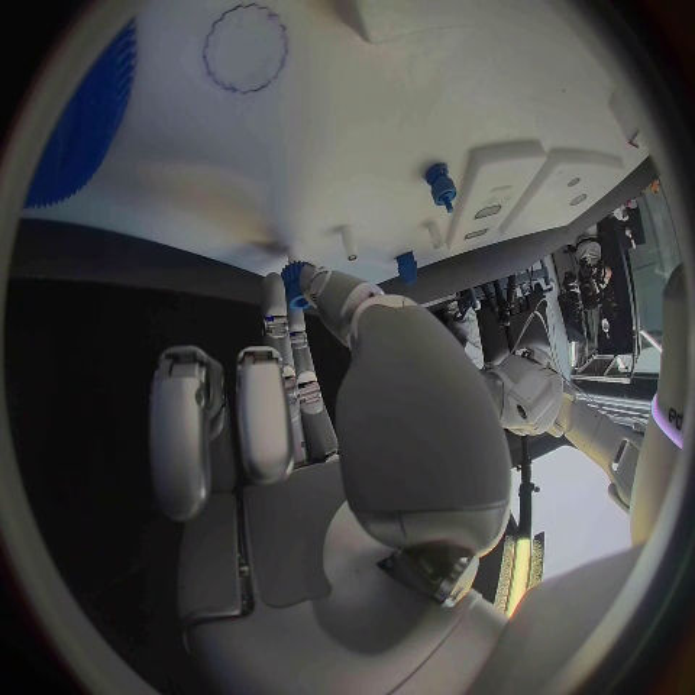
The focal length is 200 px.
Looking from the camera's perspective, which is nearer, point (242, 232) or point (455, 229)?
point (242, 232)

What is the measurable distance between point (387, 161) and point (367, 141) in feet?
0.057

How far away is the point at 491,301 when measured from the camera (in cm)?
62.0

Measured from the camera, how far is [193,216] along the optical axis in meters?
0.072

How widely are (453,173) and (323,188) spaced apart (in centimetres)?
7.9

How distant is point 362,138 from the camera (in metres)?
0.065

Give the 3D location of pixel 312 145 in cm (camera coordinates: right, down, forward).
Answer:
(-1.3, -6.7, 6.3)

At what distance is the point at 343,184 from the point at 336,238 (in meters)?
0.048

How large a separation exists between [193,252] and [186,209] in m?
0.034

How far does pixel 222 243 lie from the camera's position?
10.0 cm

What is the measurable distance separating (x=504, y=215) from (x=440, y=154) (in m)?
0.101

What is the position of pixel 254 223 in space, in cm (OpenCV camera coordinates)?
(-5.0, -5.7, 9.6)

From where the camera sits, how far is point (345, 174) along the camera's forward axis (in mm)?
83

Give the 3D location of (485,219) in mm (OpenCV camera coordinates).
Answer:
(121, -87, 125)

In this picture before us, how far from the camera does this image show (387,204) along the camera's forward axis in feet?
0.370

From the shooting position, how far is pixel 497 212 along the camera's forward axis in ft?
0.380

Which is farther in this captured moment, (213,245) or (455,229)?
(455,229)

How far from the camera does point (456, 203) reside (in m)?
0.117

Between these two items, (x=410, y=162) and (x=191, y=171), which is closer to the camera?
(x=191, y=171)

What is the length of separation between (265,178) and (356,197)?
53 millimetres

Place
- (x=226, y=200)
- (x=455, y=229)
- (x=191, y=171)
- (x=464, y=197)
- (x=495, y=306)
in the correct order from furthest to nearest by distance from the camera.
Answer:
1. (x=495, y=306)
2. (x=455, y=229)
3. (x=464, y=197)
4. (x=226, y=200)
5. (x=191, y=171)

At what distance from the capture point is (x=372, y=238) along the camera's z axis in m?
0.151

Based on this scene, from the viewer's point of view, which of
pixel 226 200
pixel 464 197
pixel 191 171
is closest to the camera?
pixel 191 171
